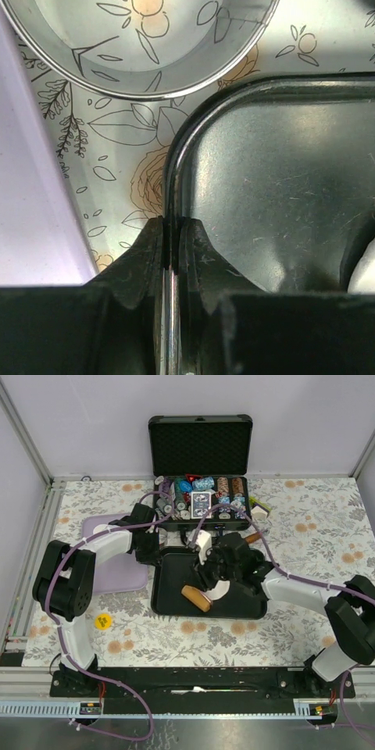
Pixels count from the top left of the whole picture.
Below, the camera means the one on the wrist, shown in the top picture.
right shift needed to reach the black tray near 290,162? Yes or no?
Yes.
